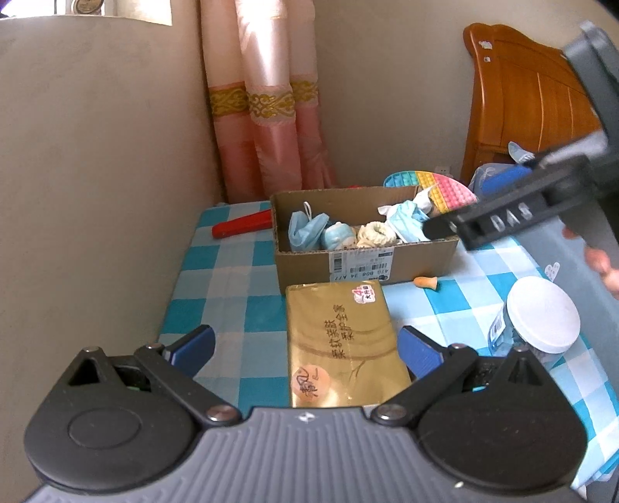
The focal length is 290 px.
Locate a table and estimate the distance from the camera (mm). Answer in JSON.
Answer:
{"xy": [240, 271], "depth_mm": 393}

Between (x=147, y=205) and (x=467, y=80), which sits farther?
(x=467, y=80)

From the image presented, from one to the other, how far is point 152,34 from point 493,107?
1140mm

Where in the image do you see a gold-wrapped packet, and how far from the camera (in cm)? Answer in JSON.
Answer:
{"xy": [344, 341], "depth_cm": 22.9}

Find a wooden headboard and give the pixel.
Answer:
(530, 101)

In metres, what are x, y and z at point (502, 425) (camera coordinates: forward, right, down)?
(0.043, 0.042, 0.036)

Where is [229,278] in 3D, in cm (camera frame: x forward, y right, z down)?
(38.3, -10.5, 2.5)

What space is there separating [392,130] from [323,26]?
51.9 centimetres

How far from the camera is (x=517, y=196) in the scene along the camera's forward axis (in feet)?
0.358

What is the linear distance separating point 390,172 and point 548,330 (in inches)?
44.60

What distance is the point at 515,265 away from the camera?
1.212 feet

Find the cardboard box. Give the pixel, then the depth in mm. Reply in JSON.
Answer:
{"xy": [364, 259], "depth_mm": 323}

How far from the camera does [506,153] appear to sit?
933 millimetres

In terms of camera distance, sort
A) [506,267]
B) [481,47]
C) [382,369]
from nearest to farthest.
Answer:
[382,369] < [506,267] < [481,47]

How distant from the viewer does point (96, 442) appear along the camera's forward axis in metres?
0.038

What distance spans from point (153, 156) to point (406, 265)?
13.86 inches

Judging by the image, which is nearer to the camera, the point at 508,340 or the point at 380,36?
the point at 508,340

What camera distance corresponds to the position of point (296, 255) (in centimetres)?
30.8

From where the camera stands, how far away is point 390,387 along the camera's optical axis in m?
0.195

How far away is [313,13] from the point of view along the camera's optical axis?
441mm

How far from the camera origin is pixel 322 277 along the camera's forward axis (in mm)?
334

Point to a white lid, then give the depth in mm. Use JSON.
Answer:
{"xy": [542, 313], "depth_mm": 213}
